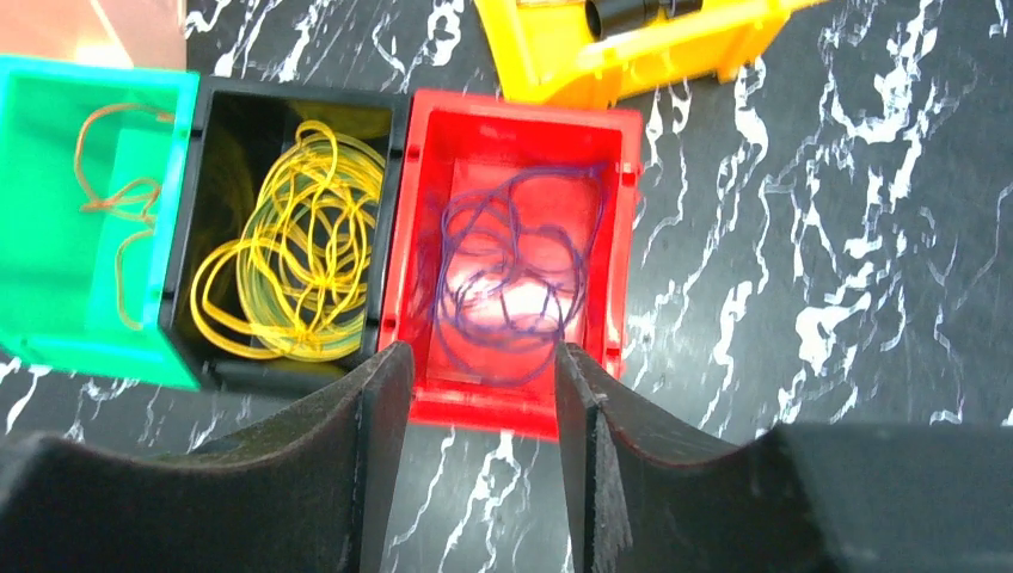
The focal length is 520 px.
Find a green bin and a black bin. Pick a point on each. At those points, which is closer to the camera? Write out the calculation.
Green bin: at (65, 331), depth: about 34.0 cm
Black bin: at (247, 118), depth: about 30.7 cm
Compare the depths: 30.7 < 34.0
Closer: black bin
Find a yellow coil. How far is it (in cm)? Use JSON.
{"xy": [300, 283], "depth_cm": 34.4}
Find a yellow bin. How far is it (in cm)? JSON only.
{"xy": [564, 71], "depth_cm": 27.6}
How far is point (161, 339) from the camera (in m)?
0.280
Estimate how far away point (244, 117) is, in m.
0.304
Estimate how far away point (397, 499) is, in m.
0.335
